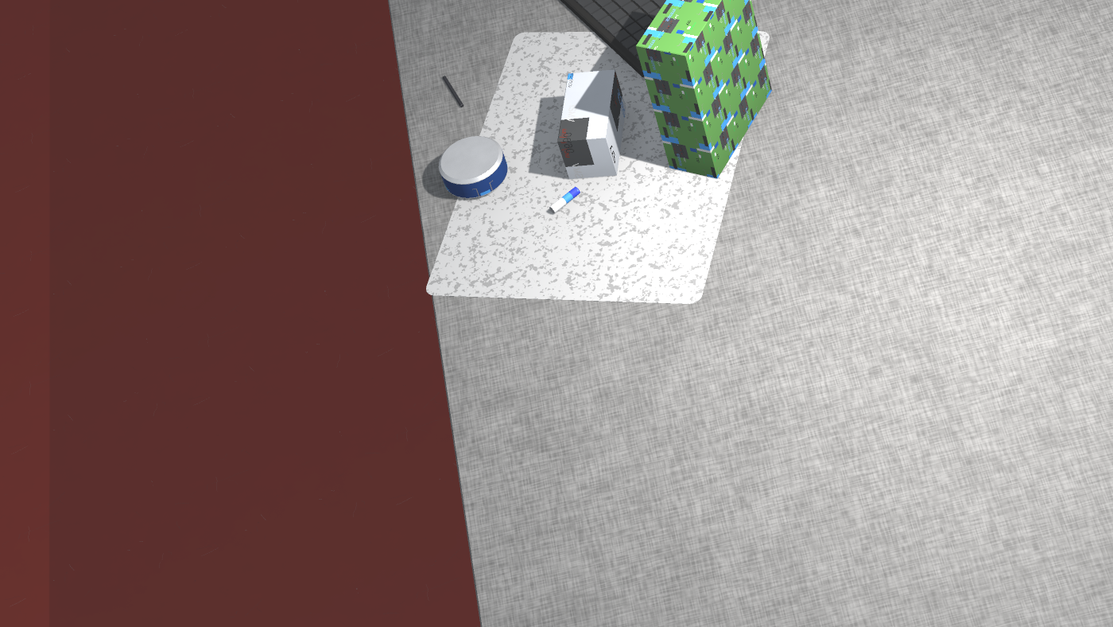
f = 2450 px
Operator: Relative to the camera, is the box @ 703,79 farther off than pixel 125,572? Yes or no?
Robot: No
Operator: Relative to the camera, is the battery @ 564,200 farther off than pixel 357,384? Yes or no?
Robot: No
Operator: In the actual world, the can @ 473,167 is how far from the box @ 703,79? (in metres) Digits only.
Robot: 0.34
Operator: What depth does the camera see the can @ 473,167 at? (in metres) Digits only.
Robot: 3.13
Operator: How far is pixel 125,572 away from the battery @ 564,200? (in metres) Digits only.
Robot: 1.36
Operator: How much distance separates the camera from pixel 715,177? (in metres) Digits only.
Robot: 3.07
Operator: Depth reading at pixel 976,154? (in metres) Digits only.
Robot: 2.99
